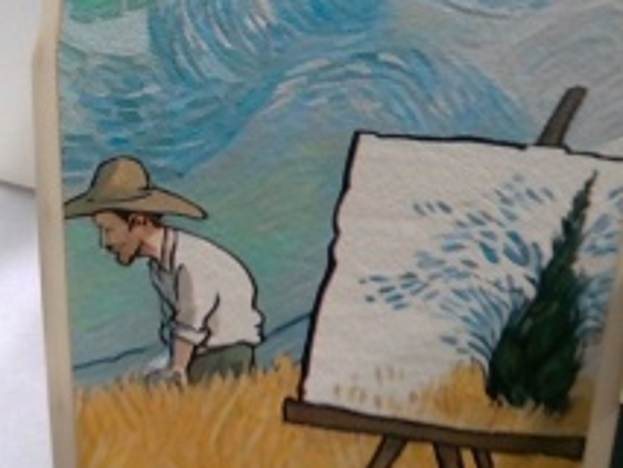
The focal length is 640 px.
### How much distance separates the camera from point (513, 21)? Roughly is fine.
0.09 m

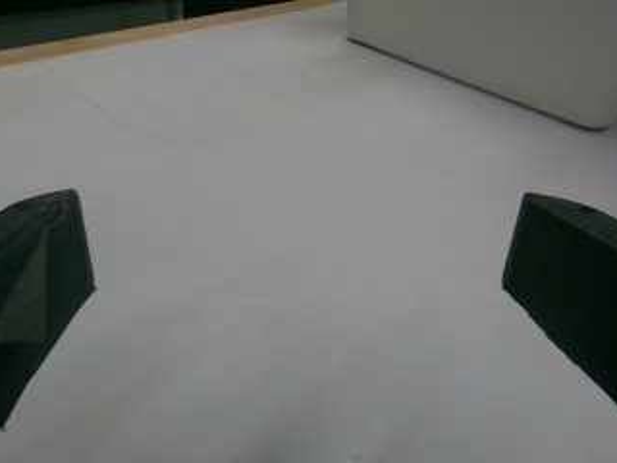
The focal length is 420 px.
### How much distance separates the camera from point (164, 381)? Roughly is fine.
0.14 m

